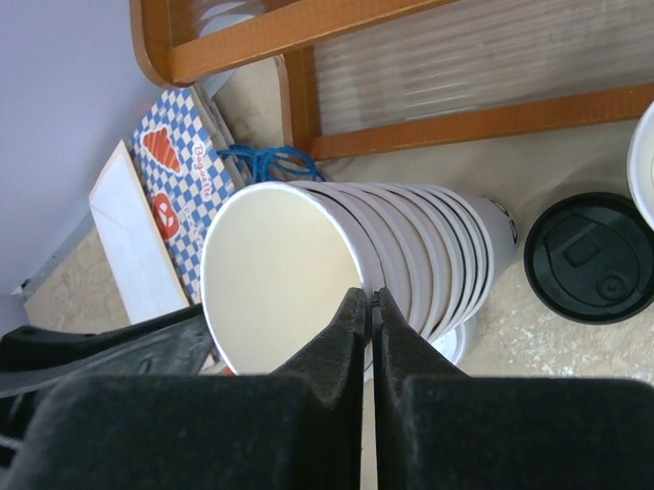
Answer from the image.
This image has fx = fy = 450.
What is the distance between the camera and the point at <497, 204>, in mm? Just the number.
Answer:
312
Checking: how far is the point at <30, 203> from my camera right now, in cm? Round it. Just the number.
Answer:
60
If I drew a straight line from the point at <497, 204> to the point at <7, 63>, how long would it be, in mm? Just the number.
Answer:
423
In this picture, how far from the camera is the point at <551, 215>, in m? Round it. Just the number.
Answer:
0.28
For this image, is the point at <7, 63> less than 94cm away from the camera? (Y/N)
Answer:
Y
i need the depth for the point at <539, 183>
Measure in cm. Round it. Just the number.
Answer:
31
